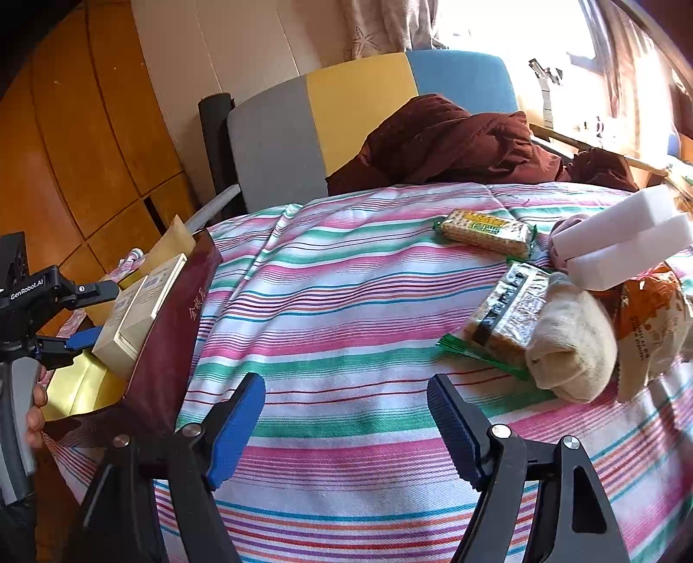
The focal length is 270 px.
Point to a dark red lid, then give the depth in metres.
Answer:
[173, 346], 0.181 metres

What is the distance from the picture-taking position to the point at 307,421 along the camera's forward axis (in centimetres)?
14.4

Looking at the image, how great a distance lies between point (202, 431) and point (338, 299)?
0.542ft

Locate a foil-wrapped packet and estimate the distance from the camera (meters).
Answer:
(506, 307), 0.151 meters

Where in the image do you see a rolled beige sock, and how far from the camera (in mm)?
(571,346), 88 mm

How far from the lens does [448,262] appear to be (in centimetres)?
23.1

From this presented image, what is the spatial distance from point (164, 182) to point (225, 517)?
4.912 ft

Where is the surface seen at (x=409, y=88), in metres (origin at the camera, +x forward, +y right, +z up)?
(0.661, 0.217, 0.727)

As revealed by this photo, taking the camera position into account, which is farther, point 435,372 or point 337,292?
point 337,292

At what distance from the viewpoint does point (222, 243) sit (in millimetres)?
387

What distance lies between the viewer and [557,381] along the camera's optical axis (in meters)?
0.094

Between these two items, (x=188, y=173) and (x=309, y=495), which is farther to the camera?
(x=188, y=173)

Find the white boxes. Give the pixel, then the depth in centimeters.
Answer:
[134,316], 17.9 centimeters

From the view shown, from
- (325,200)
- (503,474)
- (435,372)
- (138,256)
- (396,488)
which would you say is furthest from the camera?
(138,256)

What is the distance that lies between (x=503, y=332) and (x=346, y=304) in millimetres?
121

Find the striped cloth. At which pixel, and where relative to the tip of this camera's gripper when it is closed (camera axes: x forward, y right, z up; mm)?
(346, 294), offset (97, 0, 44)

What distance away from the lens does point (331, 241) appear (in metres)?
0.299

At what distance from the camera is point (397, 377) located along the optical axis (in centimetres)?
15.4

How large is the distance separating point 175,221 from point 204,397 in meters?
0.230

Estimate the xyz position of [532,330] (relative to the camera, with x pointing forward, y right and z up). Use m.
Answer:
(0.131, 0.112, -0.016)

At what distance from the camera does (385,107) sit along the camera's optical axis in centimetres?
71.2

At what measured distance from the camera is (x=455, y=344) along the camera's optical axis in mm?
153

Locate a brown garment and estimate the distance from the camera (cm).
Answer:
(454,138), 29.6 cm
